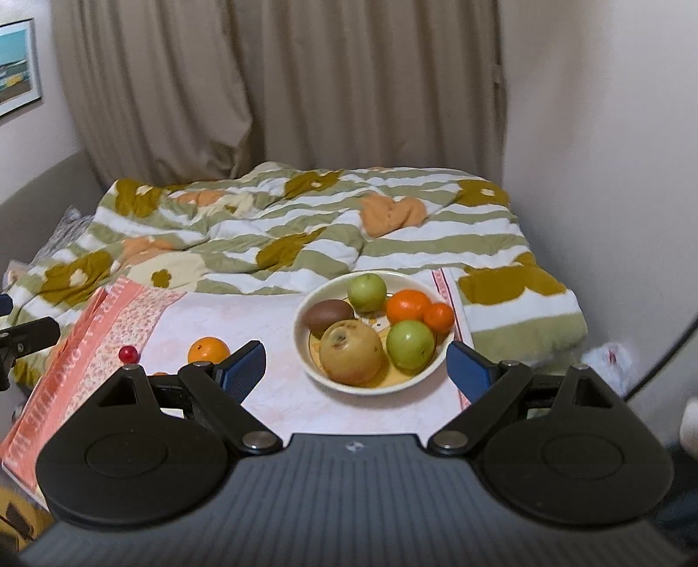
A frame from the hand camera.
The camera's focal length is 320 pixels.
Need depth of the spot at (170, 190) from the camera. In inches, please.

52.5

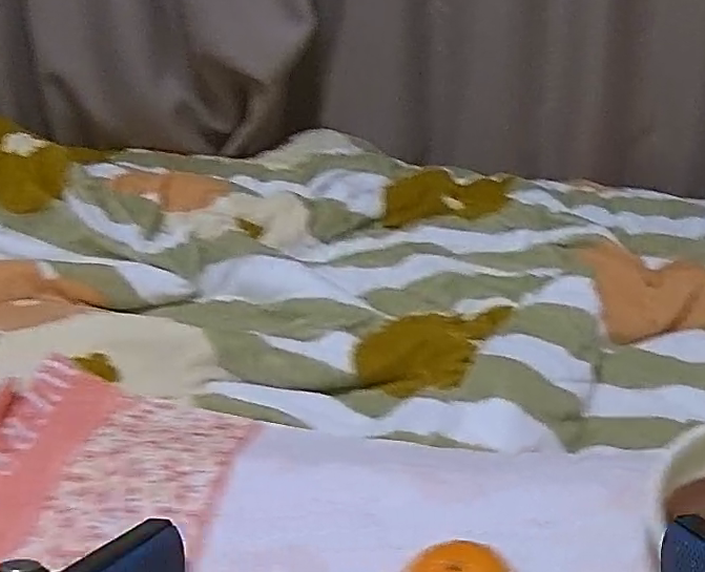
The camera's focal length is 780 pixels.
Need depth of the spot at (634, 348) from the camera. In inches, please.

37.3

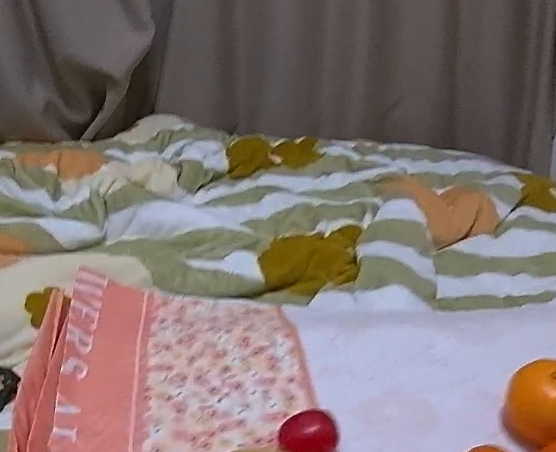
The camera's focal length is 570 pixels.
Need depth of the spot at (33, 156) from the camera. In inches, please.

40.0

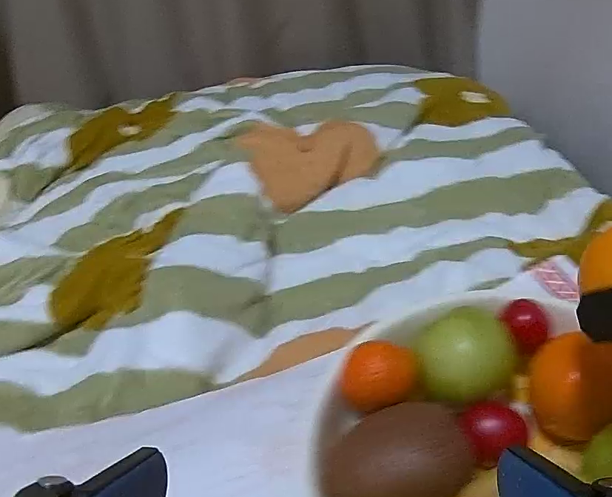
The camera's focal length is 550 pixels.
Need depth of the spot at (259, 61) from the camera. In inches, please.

51.3

